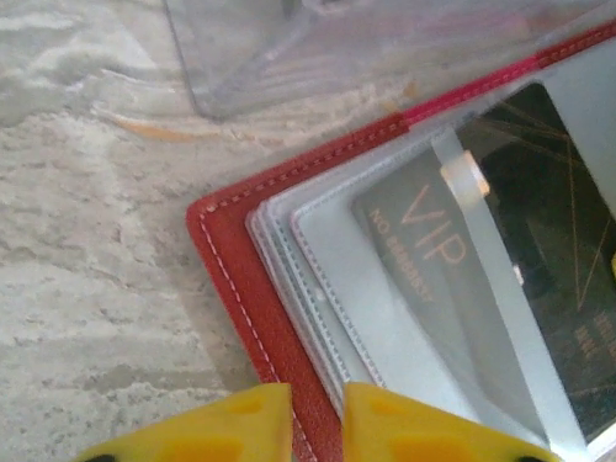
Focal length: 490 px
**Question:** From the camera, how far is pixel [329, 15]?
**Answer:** Roughly 11.9 cm.

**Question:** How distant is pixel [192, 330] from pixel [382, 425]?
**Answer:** Roughly 5.6 cm.

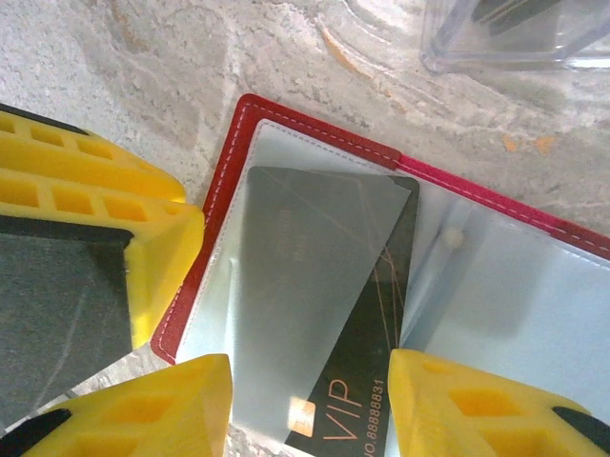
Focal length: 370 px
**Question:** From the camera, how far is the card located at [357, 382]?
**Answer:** Roughly 11.6 cm.

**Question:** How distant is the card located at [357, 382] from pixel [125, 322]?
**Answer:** Roughly 7.0 cm.

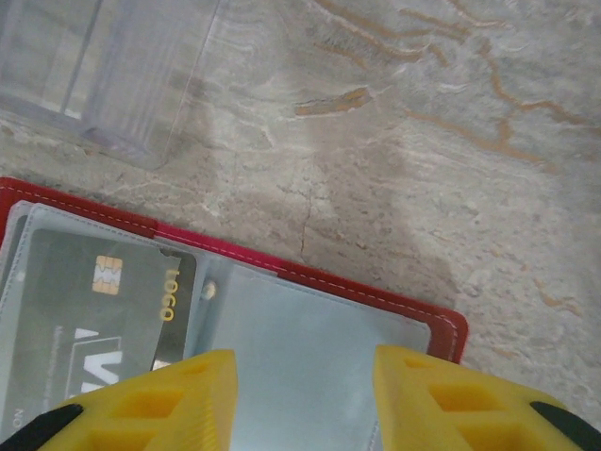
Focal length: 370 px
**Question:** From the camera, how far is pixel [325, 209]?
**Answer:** Roughly 11.8 cm.

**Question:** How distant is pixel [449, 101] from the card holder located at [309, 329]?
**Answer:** Roughly 8.3 cm.

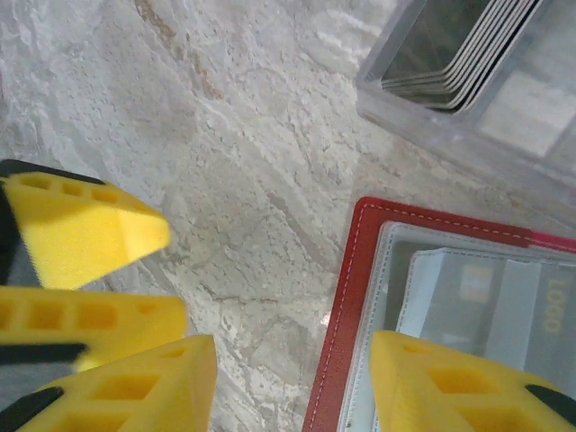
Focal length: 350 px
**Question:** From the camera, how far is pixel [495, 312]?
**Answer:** Roughly 10.7 cm.

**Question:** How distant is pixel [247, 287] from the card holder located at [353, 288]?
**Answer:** Roughly 5.4 cm.

